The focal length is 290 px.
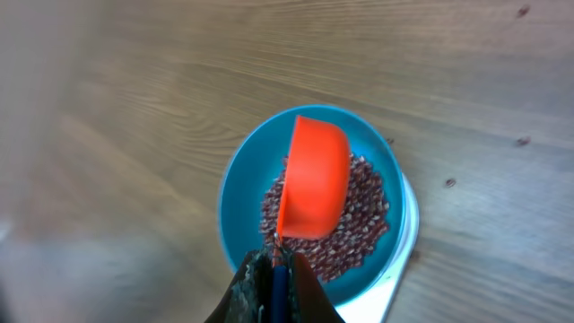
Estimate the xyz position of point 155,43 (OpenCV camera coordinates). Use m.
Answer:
(-0.271, -0.245, 0.608)

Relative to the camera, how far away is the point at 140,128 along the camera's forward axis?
55.2 cm

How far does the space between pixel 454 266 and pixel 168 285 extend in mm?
366

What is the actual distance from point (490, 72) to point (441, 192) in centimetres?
13.1

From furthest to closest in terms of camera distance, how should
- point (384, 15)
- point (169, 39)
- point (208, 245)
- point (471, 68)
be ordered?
point (169, 39), point (208, 245), point (384, 15), point (471, 68)

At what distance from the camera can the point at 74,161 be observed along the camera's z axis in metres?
0.639

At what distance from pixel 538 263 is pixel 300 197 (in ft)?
0.773

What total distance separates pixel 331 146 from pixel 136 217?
1.498ft

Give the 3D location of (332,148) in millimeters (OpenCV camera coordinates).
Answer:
(22, -5, 134)

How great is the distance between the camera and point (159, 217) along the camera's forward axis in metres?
0.461

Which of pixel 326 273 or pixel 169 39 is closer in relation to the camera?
pixel 326 273

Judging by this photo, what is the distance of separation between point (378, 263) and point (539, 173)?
160 mm

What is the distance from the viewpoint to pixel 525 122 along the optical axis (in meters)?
0.263

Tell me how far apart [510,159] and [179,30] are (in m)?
0.581

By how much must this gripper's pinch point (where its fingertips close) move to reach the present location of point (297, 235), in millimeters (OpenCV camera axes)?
(6, 1, 44)

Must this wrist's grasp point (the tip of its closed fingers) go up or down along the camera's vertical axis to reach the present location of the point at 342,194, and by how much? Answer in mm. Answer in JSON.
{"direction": "up", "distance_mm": 19}

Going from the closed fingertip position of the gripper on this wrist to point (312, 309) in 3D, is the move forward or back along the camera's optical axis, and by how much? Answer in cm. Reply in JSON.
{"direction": "back", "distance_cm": 3.6}

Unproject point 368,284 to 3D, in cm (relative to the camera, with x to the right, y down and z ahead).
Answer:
(5.7, 8.5, 19.9)

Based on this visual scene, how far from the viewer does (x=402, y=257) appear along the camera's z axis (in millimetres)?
263

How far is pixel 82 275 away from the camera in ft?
1.702

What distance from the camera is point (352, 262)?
0.846 feet

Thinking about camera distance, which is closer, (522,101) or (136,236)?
(522,101)

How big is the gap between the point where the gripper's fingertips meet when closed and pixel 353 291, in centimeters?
14.7

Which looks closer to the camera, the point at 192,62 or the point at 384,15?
the point at 384,15

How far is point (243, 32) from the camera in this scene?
48.2cm

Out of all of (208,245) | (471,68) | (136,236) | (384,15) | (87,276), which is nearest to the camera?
(471,68)

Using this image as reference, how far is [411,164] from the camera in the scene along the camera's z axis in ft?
0.988
